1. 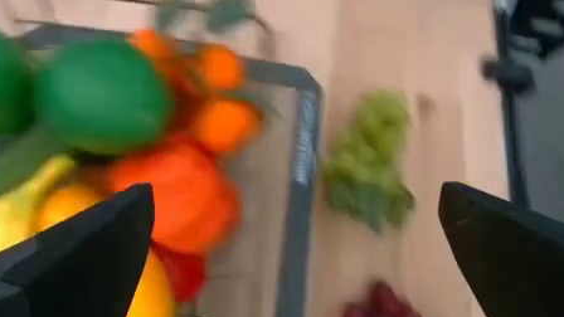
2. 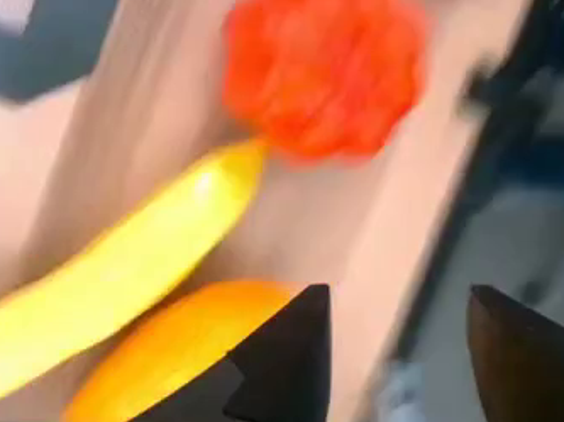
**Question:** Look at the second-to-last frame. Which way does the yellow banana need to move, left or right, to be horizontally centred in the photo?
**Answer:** Right

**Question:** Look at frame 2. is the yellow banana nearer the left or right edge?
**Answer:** Left

